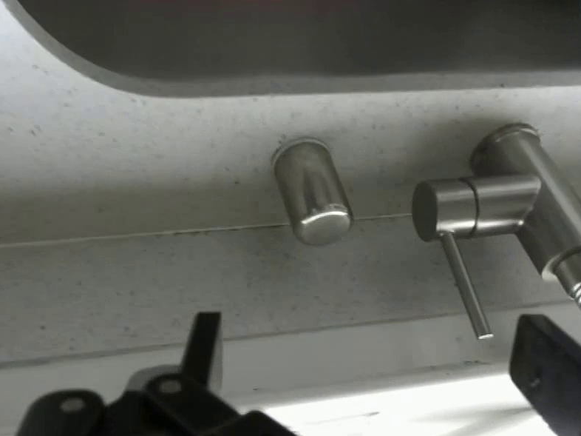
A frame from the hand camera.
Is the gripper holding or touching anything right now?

No, the gripper does not appear to be holding anything.

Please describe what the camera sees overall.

The camera looks down at a pale speckled countertop with the edge of a grey sink at the top. A brushed metal faucet with a thin lever is on the right, and a short metal cylinder stands near the middle. Black gripper parts show along the bottom and right edges.

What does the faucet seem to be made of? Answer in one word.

Metal

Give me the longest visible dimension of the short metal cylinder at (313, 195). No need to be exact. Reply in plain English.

Approximately 78mm.

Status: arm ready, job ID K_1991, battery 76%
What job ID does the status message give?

K_1991

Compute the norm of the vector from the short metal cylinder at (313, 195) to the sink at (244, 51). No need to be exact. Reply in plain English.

It comes to 113mm.

